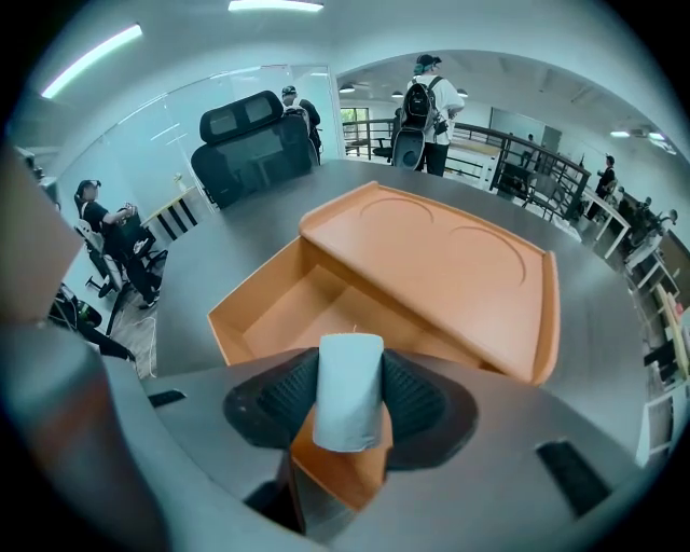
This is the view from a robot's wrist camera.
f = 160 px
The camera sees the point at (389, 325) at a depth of sixteen centimetres.
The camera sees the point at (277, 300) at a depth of twenty centimetres.
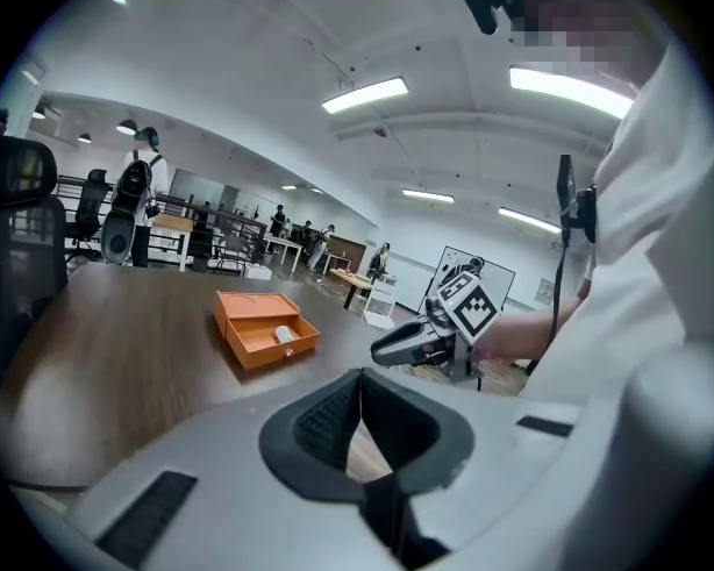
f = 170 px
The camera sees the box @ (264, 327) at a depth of fifty-two centimetres.
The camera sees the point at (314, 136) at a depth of two hundred ninety-nine centimetres.
